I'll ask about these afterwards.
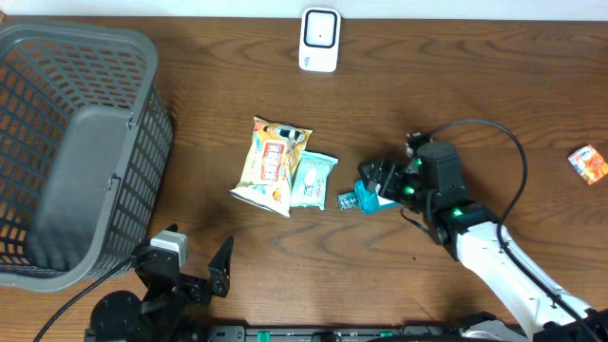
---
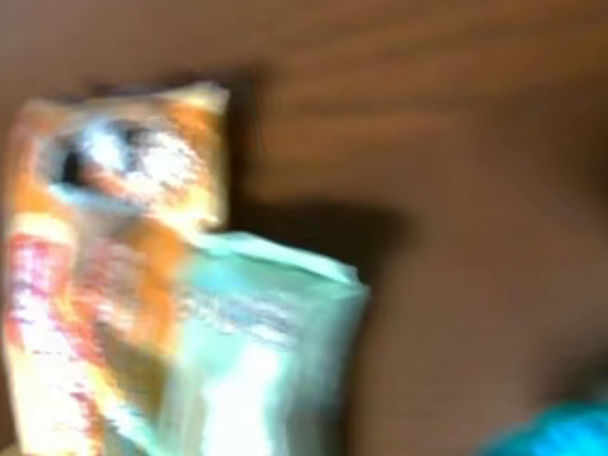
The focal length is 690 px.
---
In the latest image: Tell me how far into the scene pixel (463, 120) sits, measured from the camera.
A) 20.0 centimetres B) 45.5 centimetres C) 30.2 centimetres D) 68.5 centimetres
A) 20.0 centimetres
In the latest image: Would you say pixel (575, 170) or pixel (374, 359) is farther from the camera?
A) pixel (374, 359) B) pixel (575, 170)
A) pixel (374, 359)
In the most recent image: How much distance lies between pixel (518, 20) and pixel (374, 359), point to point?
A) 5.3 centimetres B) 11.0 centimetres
B) 11.0 centimetres
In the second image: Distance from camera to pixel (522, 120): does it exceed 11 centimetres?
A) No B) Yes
B) Yes
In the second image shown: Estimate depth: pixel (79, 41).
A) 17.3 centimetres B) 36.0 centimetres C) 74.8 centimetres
B) 36.0 centimetres
